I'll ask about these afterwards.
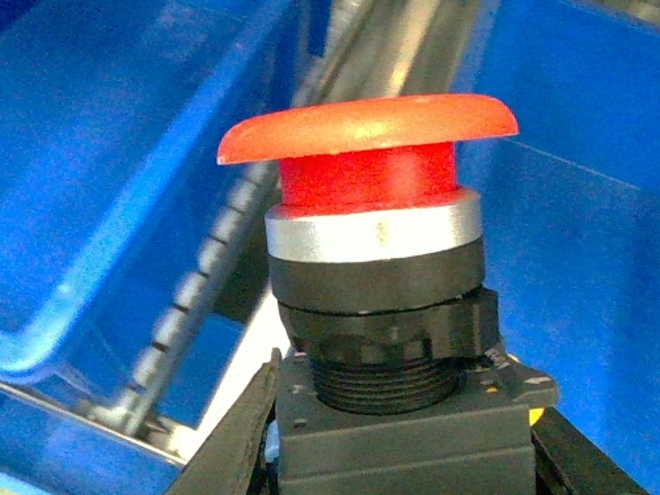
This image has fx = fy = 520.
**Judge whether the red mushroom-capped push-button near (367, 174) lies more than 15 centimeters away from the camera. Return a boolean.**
False

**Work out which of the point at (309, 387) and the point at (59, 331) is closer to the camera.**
point at (309, 387)

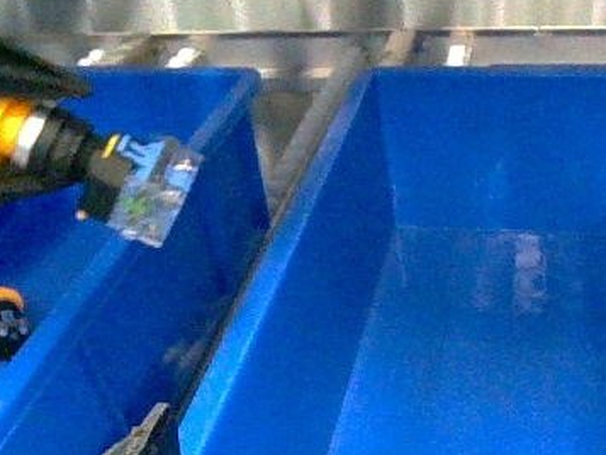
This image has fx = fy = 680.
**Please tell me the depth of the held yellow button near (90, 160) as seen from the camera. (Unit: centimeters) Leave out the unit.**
25.3

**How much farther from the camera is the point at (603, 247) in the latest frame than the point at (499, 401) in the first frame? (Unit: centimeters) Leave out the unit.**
59.2

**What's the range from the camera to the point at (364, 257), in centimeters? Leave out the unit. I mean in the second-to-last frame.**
6.6

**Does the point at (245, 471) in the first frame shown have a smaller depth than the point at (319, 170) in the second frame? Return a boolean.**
True

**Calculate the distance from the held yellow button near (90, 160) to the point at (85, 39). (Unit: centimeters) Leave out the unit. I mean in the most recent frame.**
108.7

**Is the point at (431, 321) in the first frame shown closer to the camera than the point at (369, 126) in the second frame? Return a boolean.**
True

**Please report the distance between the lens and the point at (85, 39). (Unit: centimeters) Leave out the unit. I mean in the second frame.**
125.5

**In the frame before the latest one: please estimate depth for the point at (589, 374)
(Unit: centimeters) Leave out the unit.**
44.4

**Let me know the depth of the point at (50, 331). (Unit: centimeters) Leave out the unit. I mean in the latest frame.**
40.9

